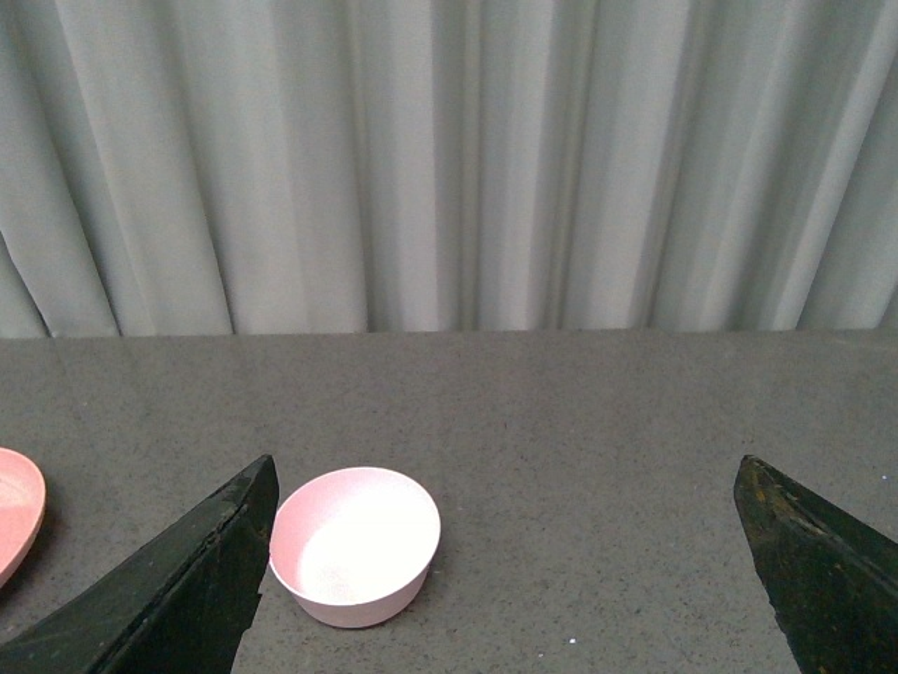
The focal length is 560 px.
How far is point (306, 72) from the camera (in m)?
0.57
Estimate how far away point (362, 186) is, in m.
0.66
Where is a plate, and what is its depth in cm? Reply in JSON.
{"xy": [16, 521], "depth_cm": 44.5}
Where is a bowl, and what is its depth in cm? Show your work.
Location: (354, 545)
Edge pixels: (321, 622), (382, 468)
Size in pixels = √((382 − 321)² + (622 − 468)²) = 166 px
Physical size ≈ 12.2 cm
Depth = focal length × physical size / size in pixels = 560 × 12.2 / 166 = 41.2 cm
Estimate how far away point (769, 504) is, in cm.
8.9
